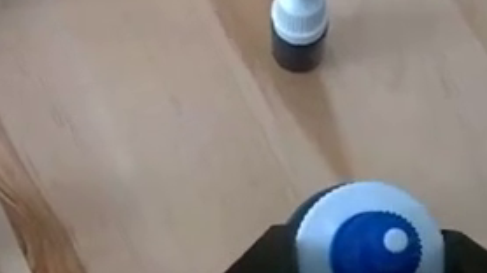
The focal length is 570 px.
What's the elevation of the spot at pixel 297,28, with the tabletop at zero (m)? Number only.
0.032
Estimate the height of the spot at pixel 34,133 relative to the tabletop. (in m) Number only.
0.000
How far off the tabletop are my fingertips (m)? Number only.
0.081
